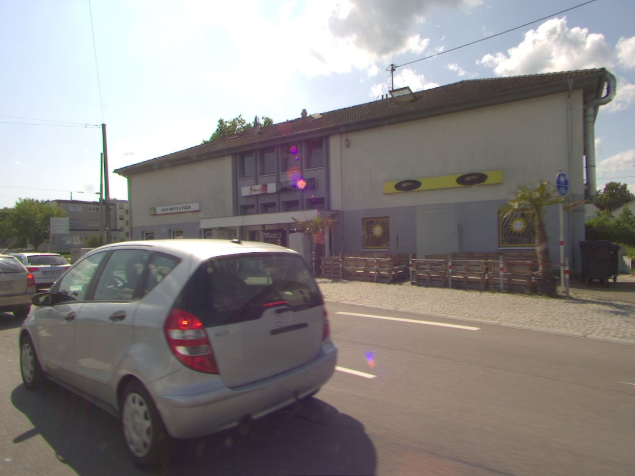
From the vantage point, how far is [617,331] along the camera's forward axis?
259 inches

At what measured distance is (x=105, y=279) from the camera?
10.9 feet

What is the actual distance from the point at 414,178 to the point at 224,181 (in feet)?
38.7

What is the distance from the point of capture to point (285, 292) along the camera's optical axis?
12.6ft

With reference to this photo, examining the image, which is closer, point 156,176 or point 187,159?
point 187,159

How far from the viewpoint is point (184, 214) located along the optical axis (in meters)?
25.4

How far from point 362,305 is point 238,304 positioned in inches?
249

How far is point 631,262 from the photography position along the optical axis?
29604mm

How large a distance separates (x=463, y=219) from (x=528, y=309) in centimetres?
781

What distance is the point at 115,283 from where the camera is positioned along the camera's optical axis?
3.33 m

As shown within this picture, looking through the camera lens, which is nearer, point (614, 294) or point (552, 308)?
point (552, 308)

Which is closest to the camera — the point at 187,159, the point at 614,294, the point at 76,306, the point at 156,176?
the point at 76,306

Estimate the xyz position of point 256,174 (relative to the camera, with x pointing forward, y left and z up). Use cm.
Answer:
(2193, 336, 342)

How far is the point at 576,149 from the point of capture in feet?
45.3

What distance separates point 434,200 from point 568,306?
8630 millimetres

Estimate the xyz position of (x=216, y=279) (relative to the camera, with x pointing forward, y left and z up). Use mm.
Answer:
(2648, 681, -272)

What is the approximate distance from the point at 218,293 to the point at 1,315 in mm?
9206

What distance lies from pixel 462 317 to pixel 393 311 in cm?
166

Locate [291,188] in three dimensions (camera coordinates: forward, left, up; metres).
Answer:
(20.39, 1.37, 2.47)

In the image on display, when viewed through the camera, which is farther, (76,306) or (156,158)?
(156,158)

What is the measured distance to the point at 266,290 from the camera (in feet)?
13.5

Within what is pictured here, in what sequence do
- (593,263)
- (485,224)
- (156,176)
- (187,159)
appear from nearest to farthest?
(593,263) < (485,224) < (187,159) < (156,176)

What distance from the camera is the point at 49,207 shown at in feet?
237
